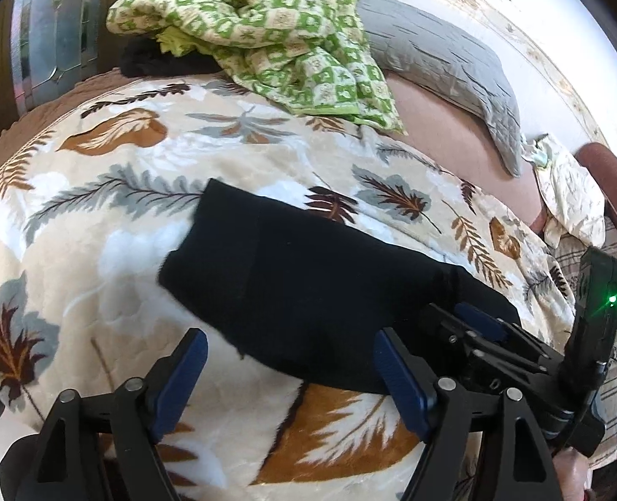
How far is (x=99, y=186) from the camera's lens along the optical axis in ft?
0.597

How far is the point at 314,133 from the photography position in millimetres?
383

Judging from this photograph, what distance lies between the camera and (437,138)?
553mm

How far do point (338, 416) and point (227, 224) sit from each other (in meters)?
0.156

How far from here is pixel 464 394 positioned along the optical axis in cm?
6.4

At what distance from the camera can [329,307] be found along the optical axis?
0.601 ft

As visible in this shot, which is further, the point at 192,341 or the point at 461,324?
the point at 461,324

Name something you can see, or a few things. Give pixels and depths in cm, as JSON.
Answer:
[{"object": "leaf-print blanket", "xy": [134, 247], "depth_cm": 16.5}, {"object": "dark garment", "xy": [151, 61], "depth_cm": 35.2}, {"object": "black pants", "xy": [303, 289], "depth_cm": 18.1}]

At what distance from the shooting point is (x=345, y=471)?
127 mm

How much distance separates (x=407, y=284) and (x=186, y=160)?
9.99 inches

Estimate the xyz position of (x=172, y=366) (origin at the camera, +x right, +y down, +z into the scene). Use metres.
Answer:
(-0.047, 0.040, 0.075)

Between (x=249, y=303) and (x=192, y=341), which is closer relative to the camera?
(x=192, y=341)

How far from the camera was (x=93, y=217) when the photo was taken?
16.2 centimetres

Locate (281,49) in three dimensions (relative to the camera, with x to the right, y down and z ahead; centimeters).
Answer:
(-4.1, -36.6, 36.7)

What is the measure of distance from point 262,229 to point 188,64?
0.470 meters

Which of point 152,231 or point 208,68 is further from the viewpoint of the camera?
point 208,68

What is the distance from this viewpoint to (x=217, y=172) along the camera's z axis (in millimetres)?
241

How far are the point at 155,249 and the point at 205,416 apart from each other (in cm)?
12.5
